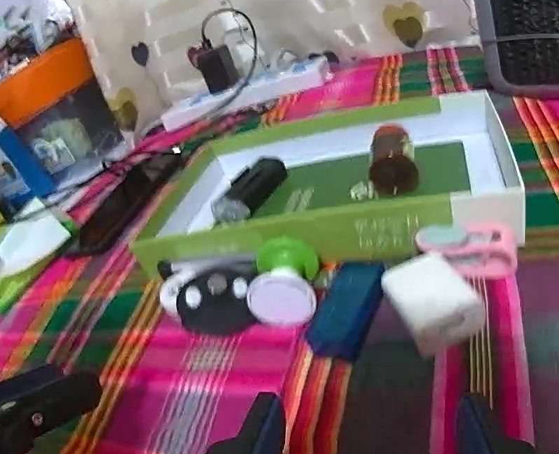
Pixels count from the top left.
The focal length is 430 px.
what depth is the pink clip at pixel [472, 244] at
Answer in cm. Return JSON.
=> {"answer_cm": 18.5}
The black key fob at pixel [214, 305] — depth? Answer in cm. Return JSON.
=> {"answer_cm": 22.0}
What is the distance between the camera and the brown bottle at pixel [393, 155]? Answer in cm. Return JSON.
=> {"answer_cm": 25.7}
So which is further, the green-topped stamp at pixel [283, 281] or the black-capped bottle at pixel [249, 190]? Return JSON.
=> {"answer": "black-capped bottle"}
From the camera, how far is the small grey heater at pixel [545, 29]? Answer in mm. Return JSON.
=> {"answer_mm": 291}
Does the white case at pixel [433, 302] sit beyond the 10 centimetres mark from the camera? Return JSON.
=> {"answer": true}
